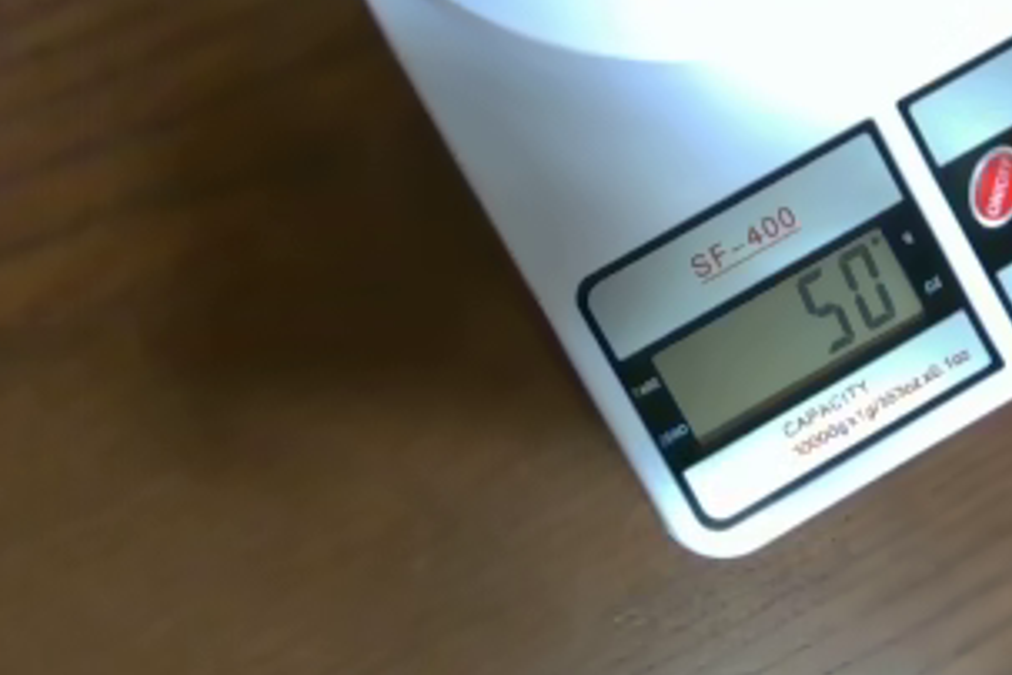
### Depth reading at the display at (809,325), in inches? Tell me briefly.
The display at (809,325) appears at a camera distance of 8.3 inches.

### Depth reading at the scale at (863,158), in inches? Tell me briefly.
The scale at (863,158) appears at a camera distance of 8.2 inches.

### How wide is the display at (809,325), for grasping purposes, in inches? Tell me briefly.
The span of the display at (809,325) from edge to edge is 0.7 inches.

### So how long's the display at (809,325), in inches? Tell me briefly.
Measured end to end, the display at (809,325) is approximately 2.0 inches.

